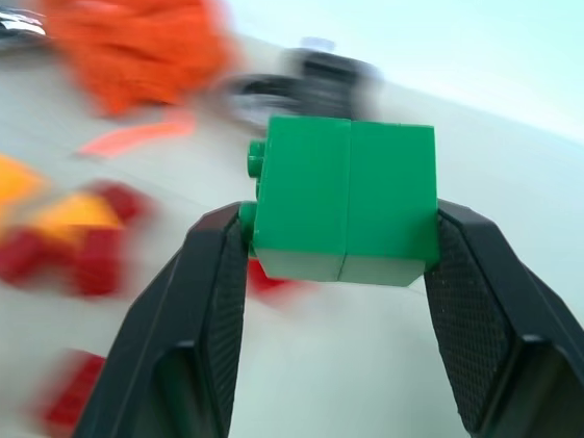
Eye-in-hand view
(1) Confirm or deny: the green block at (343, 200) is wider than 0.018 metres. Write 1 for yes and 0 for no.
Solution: 1
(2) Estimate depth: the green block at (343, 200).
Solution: Maybe 0.091 metres.
